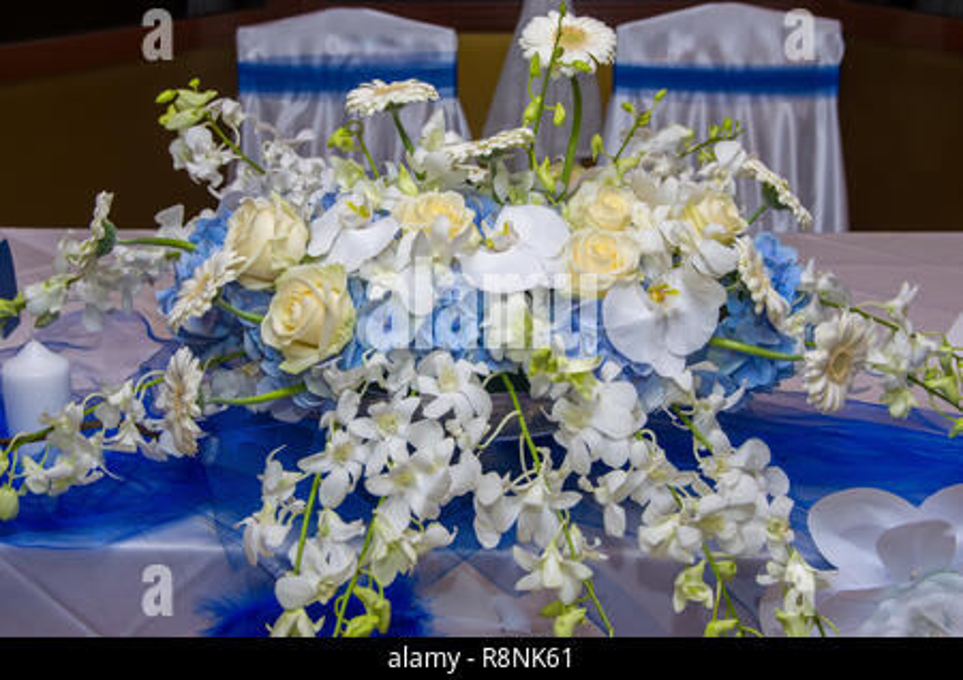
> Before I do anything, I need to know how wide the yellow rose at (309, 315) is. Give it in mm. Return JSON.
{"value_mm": 61}
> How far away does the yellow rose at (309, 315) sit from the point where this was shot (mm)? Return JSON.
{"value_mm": 1071}
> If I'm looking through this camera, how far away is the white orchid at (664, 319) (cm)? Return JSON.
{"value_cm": 109.9}
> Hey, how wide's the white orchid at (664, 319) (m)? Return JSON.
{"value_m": 0.088}
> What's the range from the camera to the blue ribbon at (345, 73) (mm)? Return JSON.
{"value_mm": 2698}
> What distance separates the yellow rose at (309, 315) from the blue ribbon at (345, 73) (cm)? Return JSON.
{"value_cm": 169.4}
